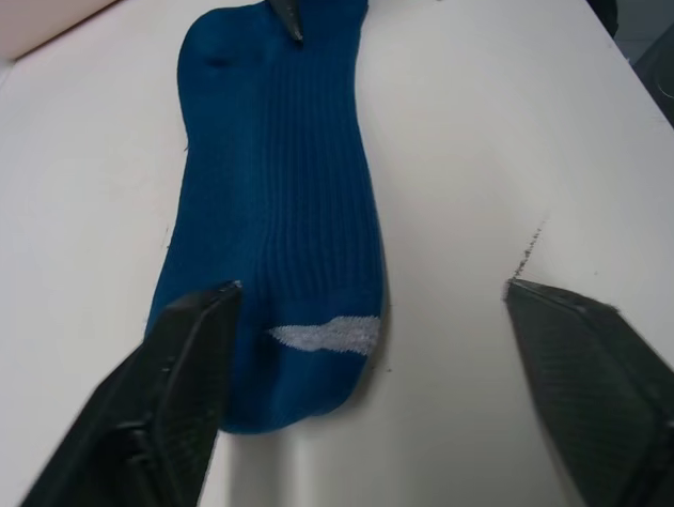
Tell me how far into the scene the spot at pixel <264, 403> sits, measured from the camera. Tell me briefly.
Answer: About 3.8 inches from the camera.
Distance of the spot at pixel <214, 54> from the lens? Tell me briefly.
Answer: Around 7.1 inches.
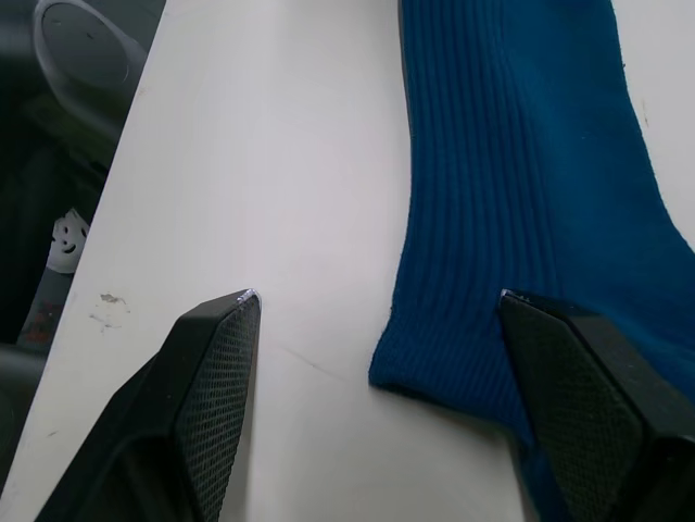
Tell me how far into the scene the spot at pixel <465, 299> sits, measured from the camera. Tell me briefly.
Answer: About 4.0 inches from the camera.
Distance of the spot at pixel <500, 311> from the lens? Tell me briefly.
Answer: Around 3.8 inches.
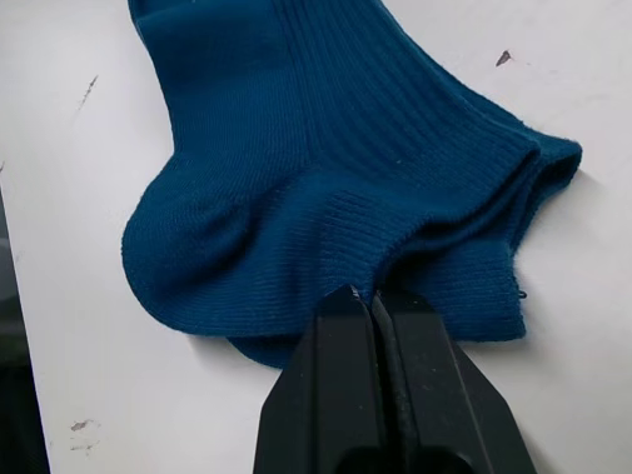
Tell me how far into the scene the spot at pixel <197, 308> sits, measured from the camera. Tell me briefly.
Answer: About 4.7 inches from the camera.
Distance of the spot at pixel <521, 255> from the lens? Tell me briefly.
Answer: Around 4.4 inches.
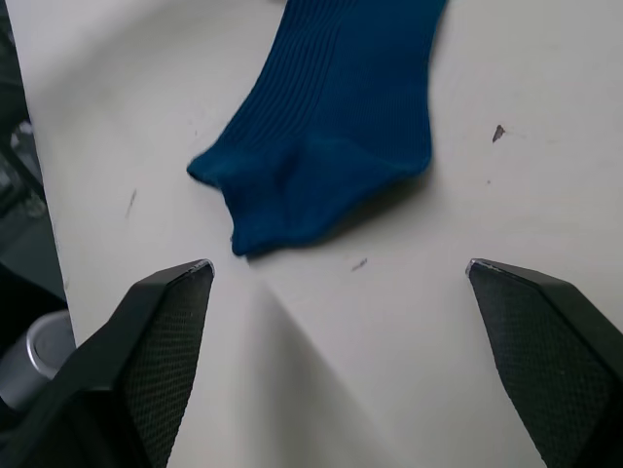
Tell me how far into the scene the spot at pixel <285, 164> sits, measured from the camera. Tell me briefly.
Answer: About 5.6 inches from the camera.
Distance of the spot at pixel <360, 140> from the lens? Tell me briefly.
Answer: Around 5.4 inches.
